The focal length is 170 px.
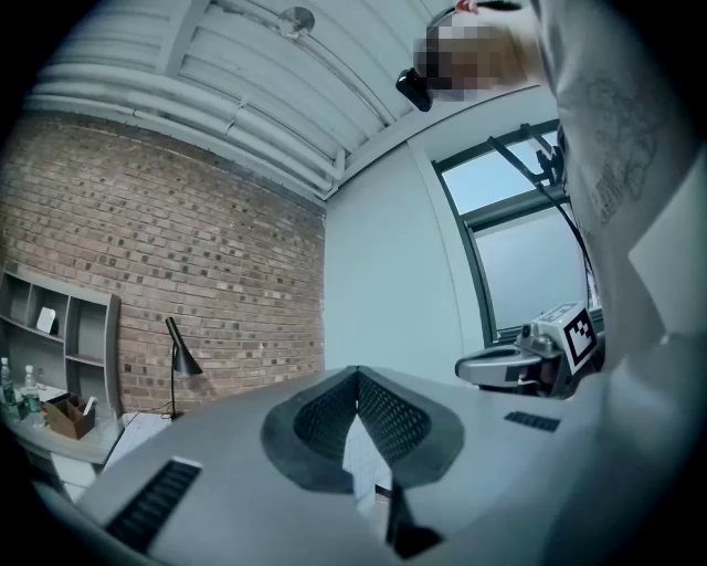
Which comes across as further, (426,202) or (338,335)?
(338,335)

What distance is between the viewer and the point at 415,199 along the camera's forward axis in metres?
1.06

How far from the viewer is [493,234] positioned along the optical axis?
3.039 feet

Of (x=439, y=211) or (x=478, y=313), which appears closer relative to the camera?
(x=478, y=313)

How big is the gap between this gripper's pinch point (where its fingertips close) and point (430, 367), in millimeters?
879

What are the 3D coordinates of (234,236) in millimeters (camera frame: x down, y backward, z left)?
(-330, -1007, 842)

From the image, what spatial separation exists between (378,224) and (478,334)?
993mm

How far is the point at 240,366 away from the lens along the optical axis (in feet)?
2.79

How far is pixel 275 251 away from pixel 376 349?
1044 mm

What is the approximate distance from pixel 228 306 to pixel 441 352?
49.59 inches

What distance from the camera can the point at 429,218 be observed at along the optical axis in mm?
974

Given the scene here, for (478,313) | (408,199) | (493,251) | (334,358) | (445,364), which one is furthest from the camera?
(334,358)

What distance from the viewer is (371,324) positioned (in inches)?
43.25

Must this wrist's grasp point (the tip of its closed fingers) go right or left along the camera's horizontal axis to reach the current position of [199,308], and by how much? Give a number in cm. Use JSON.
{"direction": "left", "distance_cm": 90.7}

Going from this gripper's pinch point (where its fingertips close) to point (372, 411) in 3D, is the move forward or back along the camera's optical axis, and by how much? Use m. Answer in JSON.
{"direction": "back", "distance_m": 0.026}

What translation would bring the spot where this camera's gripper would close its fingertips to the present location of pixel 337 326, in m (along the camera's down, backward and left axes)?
(0.301, -1.202, 0.142)

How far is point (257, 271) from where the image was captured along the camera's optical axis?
109.3 cm

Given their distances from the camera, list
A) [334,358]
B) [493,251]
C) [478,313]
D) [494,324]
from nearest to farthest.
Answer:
[478,313] → [494,324] → [493,251] → [334,358]

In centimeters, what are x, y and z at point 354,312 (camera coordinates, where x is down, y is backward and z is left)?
(22.1, -122.7, 0.1)

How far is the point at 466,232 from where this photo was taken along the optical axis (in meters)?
0.99

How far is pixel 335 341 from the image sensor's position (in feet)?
4.24

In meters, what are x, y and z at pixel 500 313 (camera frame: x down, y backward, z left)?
(0.188, -0.819, -0.900)

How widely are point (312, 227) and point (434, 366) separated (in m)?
1.54

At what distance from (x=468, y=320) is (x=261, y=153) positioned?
1.89 meters

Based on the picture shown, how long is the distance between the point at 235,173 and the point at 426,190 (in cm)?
152.4

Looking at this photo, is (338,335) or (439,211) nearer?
(439,211)

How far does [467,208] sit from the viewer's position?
1068mm
